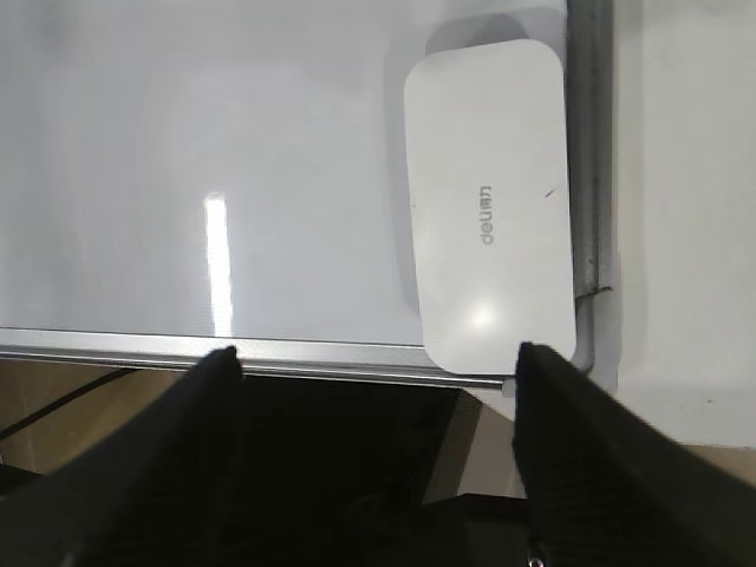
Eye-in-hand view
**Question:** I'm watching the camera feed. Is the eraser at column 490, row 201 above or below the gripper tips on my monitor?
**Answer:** above

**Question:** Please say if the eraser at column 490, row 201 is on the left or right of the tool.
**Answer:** right

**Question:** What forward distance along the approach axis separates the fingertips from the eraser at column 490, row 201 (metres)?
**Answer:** about 0.120 m

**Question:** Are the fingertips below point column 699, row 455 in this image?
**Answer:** no

